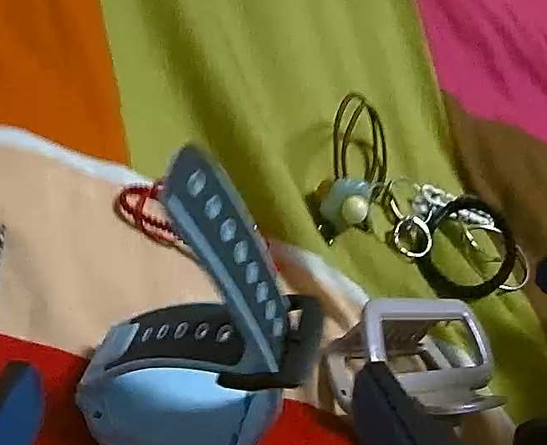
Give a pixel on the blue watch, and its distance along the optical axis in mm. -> <181, 396>, 134 mm
